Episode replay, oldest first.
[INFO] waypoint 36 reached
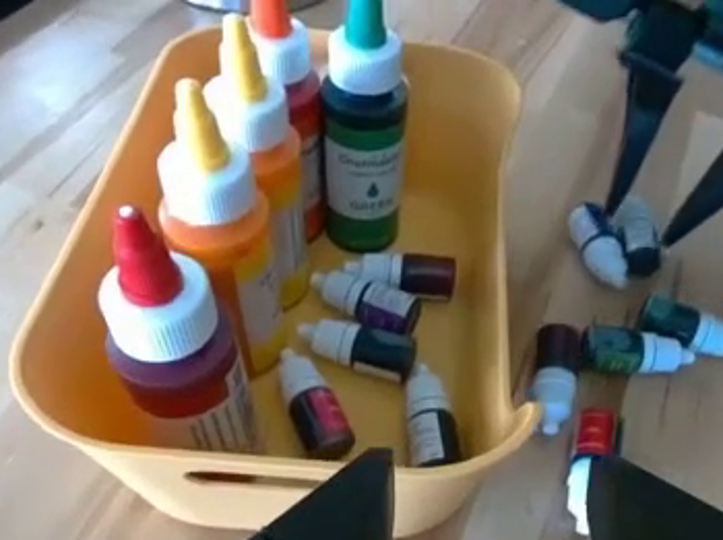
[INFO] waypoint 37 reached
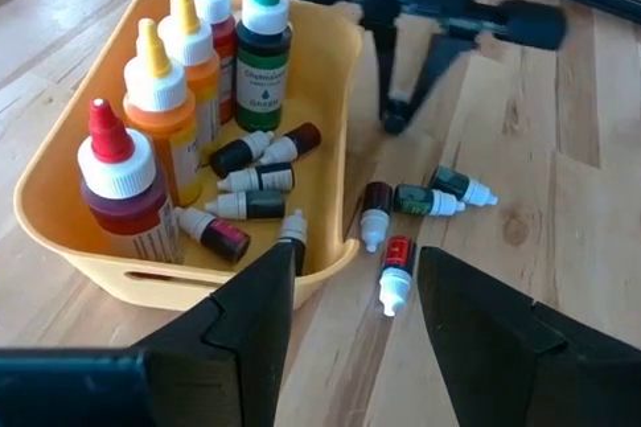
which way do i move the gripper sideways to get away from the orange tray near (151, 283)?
right
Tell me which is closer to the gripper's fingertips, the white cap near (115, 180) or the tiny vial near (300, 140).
white cap
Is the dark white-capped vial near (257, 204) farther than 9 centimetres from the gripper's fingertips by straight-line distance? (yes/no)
Yes
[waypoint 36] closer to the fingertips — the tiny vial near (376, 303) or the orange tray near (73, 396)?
orange tray
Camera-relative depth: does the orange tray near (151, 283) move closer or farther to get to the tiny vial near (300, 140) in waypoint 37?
farther
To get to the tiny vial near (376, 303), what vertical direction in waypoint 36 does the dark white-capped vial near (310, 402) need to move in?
up
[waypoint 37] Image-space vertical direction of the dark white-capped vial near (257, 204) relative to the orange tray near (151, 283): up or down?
up
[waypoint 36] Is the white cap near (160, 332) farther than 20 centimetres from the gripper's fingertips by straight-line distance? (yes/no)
No
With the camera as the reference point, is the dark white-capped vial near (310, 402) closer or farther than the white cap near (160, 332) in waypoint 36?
farther
